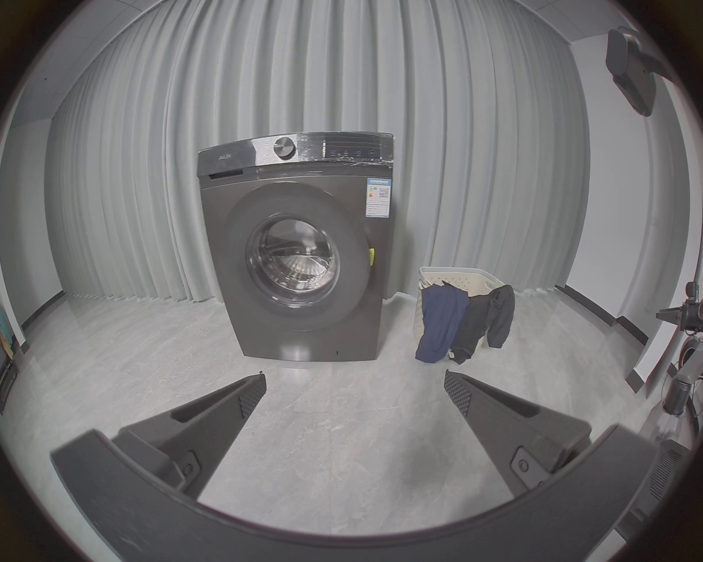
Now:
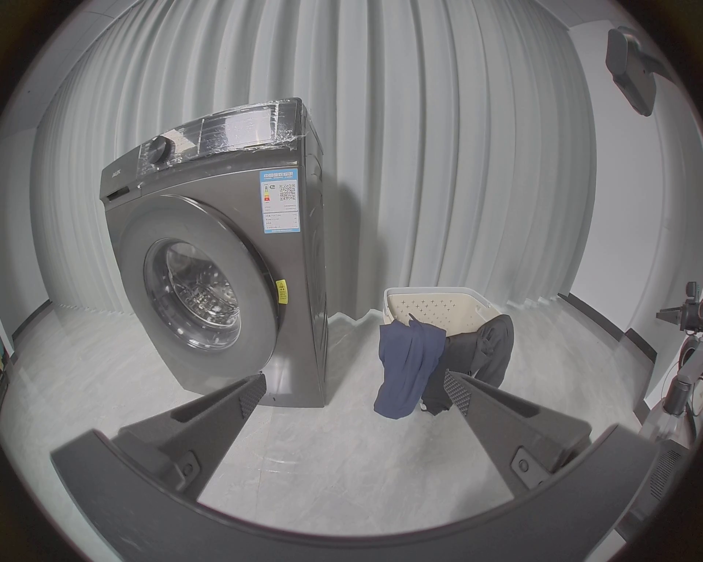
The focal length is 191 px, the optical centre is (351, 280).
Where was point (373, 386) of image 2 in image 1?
[409, 344]
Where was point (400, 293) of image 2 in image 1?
[429, 271]
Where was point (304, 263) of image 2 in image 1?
[387, 238]
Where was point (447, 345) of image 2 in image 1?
[469, 303]
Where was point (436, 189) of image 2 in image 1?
[453, 193]
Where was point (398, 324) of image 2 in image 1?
[436, 286]
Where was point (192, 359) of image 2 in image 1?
[279, 316]
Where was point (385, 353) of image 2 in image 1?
[427, 309]
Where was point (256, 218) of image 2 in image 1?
[361, 206]
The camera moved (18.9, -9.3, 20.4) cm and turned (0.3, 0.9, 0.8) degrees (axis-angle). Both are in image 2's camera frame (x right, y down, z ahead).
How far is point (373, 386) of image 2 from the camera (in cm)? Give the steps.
In image 1: (409, 344)
Lens distortion: too large to triangulate
Estimated depth ≈ 68.6 cm
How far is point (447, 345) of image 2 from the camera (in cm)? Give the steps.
In image 1: (469, 303)
Lens distortion: too large to triangulate
Estimated depth ≈ 46.2 cm
